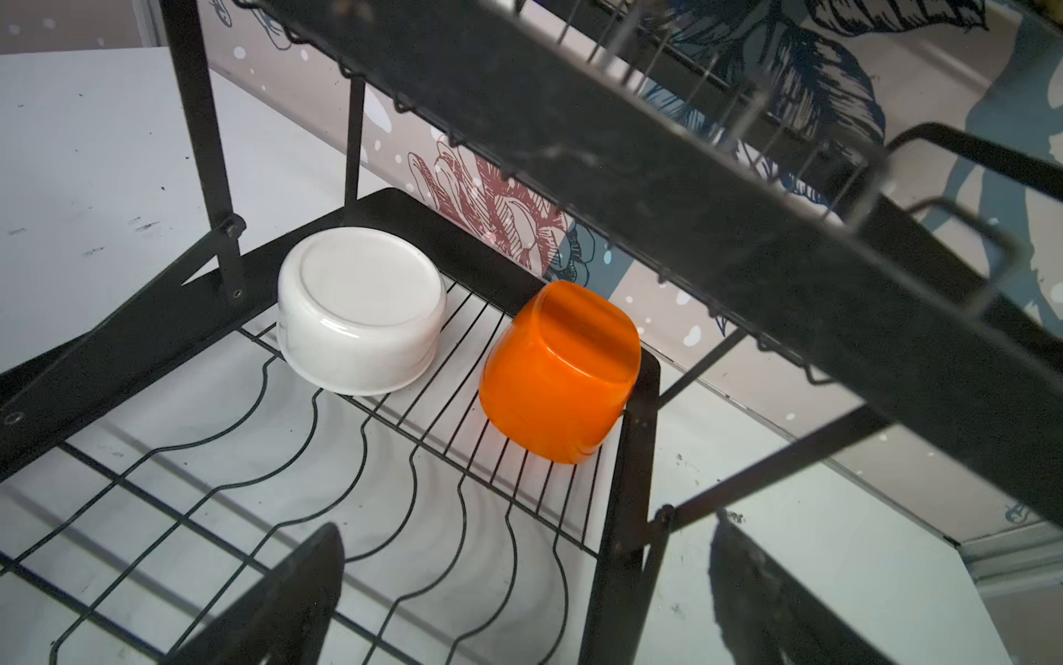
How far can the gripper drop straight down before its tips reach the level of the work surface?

6.3 in

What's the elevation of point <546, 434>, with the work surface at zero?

1.9 in

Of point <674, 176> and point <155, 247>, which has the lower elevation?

point <155, 247>

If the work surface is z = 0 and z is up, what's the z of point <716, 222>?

9.4 in

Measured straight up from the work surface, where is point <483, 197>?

1.1 in

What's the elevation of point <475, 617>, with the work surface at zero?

0.7 in

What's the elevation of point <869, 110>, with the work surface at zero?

10.9 in

